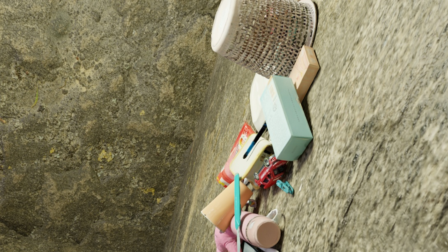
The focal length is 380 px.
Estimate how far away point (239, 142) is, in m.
1.099
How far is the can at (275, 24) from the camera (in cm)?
108.7
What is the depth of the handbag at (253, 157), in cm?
95.6
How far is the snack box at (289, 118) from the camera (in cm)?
77.8
